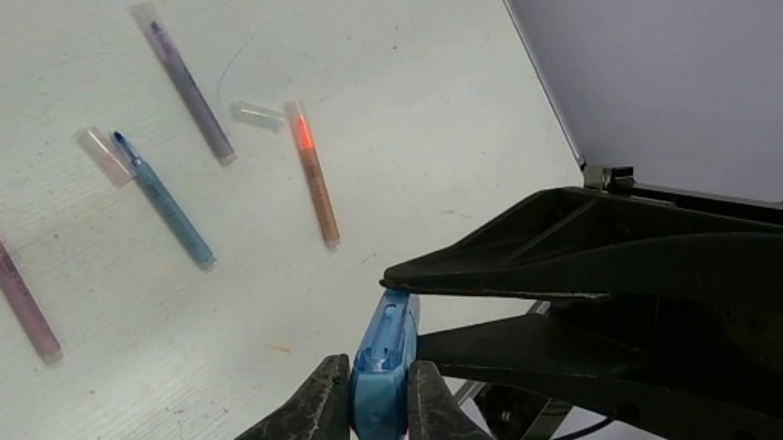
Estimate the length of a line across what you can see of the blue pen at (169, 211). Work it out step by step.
Actual size ≈ 10.8 cm
Endpoints: (113, 133), (210, 266)
Size in pixels = √((210 − 113)² + (266 − 133)²) = 165 px
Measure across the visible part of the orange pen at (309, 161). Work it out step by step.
Actual size ≈ 12.1 cm
Endpoints: (292, 101), (334, 244)
Size in pixels = √((334 − 292)² + (244 − 101)²) = 149 px
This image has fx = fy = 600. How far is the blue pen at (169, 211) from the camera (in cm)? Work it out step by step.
Depth = focal length × actual size ÷ size in pixels = 600 × 10.8 ÷ 165 = 39.3 cm
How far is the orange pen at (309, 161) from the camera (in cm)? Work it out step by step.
Depth = focal length × actual size ÷ size in pixels = 600 × 12.1 ÷ 149 = 48.7 cm
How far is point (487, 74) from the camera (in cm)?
64.1
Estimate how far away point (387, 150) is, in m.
0.545
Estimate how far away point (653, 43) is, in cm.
65.8
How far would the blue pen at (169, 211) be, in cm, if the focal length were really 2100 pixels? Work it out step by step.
Depth = focal length × actual size ÷ size in pixels = 2100 × 10.8 ÷ 165 = 137.5 cm
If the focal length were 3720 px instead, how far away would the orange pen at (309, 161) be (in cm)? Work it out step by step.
Depth = focal length × actual size ÷ size in pixels = 3720 × 12.1 ÷ 149 = 302.1 cm
